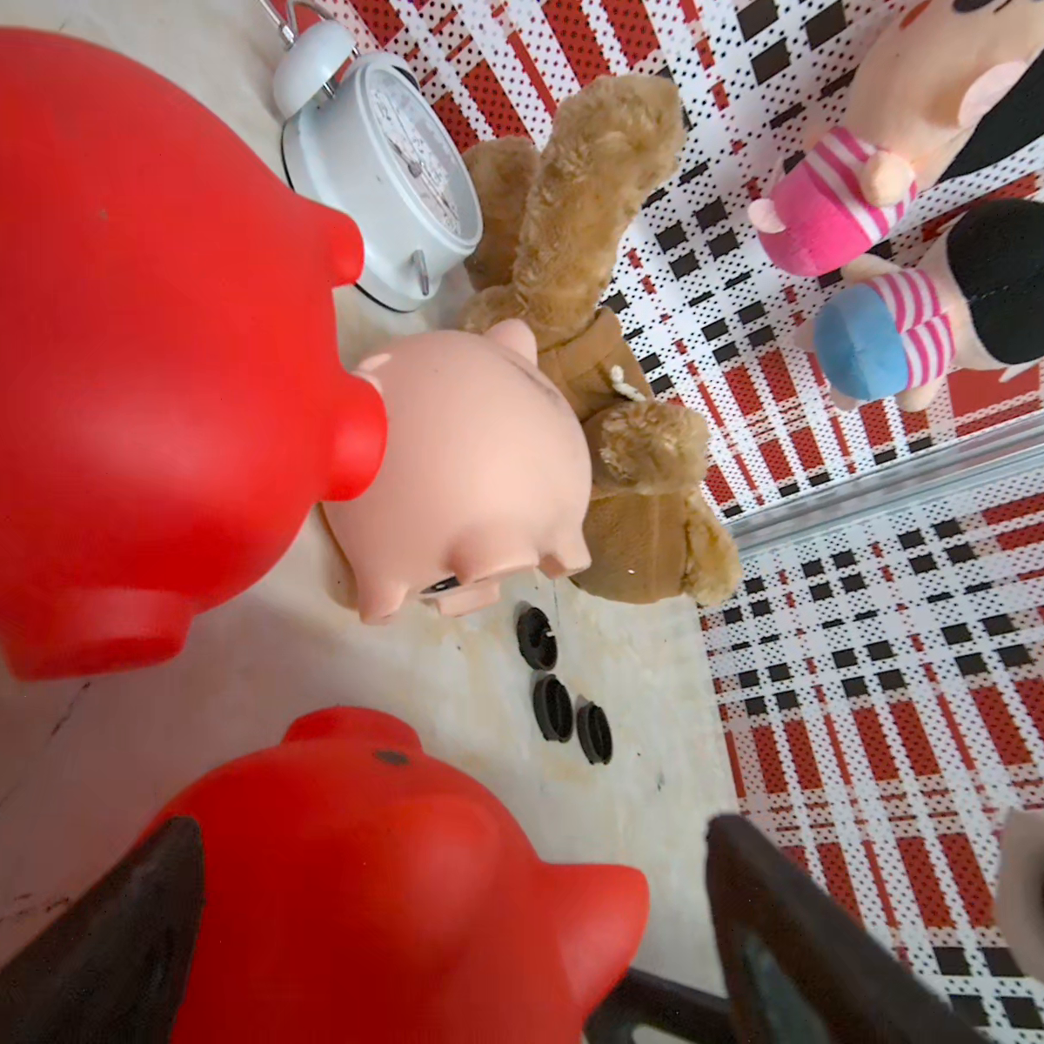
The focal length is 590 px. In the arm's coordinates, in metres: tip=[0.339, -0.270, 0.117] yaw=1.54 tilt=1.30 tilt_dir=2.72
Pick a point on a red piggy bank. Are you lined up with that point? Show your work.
Red piggy bank: at (4, 367)
Going straight down, the gripper lands at: (115, 893)
Error right in the picture ≈ -0.080 m
Error up in the picture ≈ 0.050 m
Picture right, in the arm's axes = (cos(yaw), sin(yaw)) = (cos(1.54), sin(1.54)) = (0.031, 1.000)
Picture up, in the arm's axes = (-sin(yaw), cos(yaw)) = (-1.000, 0.031)
Move = error right × picture right + error up × picture up = -0.080 × (0.031, 1.000) + 0.050 × (-1.000, 0.031) = (-0.052, -0.078) m
New position = tip + move = (0.339, -0.270) + (-0.052, -0.078) = (0.287, -0.348) m
Distance to move = √((-0.052)² + (-0.078)²) = 0.094 m
Lined up (within 0.02 m)? 0.094 ≥ 0.02, so no
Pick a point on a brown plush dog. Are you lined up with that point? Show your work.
Brown plush dog: at (561, 197)
Going straight down, the gripper lands at: (115, 893)
Error right in the picture ≈ 0.072 m
Error up in the picture ≈ 0.287 m
Picture right, in the arm's axes = (cos(yaw), sin(yaw)) = (cos(1.54), sin(1.54)) = (0.031, 1.000)
Picture up, in the arm's axes = (-sin(yaw), cos(yaw)) = (-1.000, 0.031)
Move = error right × picture right + error up × picture up = 0.072 × (0.031, 1.000) + 0.287 × (-1.000, 0.031) = (-0.285, 0.081) m
New position = tip + move = (0.339, -0.270) + (-0.285, 0.081) = (0.054, -0.189) m
Distance to move = √((-0.285)² + 0.081²) = 0.296 m
Lined up (within 0.02 m)? 0.296 ≥ 0.02, so no
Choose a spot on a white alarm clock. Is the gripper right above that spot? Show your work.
White alarm clock: at (370, 154)
Going straight down, the gripper lands at: (115, 893)
Error right in the picture ≈ -0.001 m
Error up in the picture ≈ 0.290 m
Picture right, in the arm's axes = (cos(yaw), sin(yaw)) = (cos(1.54), sin(1.54)) = (0.031, 1.000)
Picture up, in the arm's axes = (-sin(yaw), cos(yaw)) = (-1.000, 0.031)
Move = error right × picture right + error up × picture up = -0.001 × (0.031, 1.000) + 0.290 × (-1.000, 0.031) = (-0.290, 0.008) m
New position = tip + move = (0.339, -0.270) + (-0.290, 0.008) = (0.049, -0.262) m
Distance to move = √((-0.290)² + 0.008²) = 0.290 m
Lined up (within 0.02 m)? 0.290 ≥ 0.02, so no
